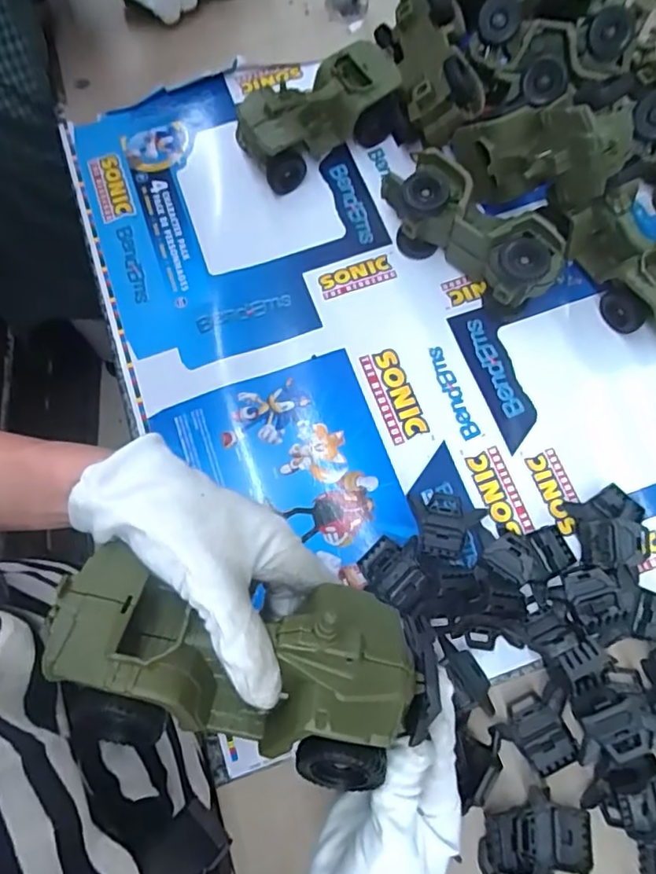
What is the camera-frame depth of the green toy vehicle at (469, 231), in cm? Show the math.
Edges: (388, 173), (543, 293)
Real size across the view ~ 19.2 cm
Size in the image = sqrt((543 - 388)**2 + (293 - 173)**2) = 196 px
Focal length ~ 580 px
Distance from the camera = focal length * real size / size in the image = 580 * 19.2 / 196 = 56.8 cm
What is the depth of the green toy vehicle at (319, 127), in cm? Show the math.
Edges: (251, 160), (379, 46)
Real size across the view ~ 18.4 cm
Size in the image = sqrt((379 - 251)**2 + (160 - 46)**2) = 171 px
Distance from the camera = focal length * real size / size in the image = 580 * 18.4 / 171 = 62.4 cm
